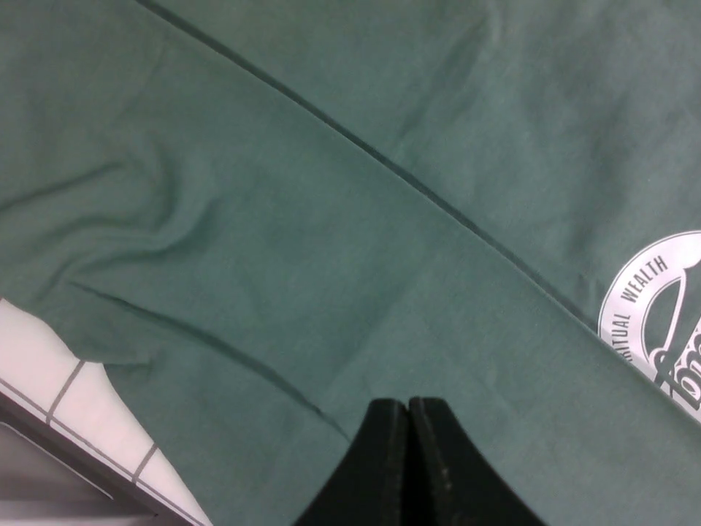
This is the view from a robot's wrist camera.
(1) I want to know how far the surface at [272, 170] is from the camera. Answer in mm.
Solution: 292 millimeters.
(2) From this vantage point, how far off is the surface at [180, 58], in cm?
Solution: Somewhere near 30.1 centimeters.
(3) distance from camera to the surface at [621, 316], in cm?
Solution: 26.6 centimeters or so.
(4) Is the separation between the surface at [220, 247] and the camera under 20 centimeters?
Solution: no
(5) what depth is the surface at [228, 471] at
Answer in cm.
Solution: Estimated at 29.5 centimeters.
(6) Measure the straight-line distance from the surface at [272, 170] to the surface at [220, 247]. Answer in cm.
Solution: Estimated: 4.1 centimeters.
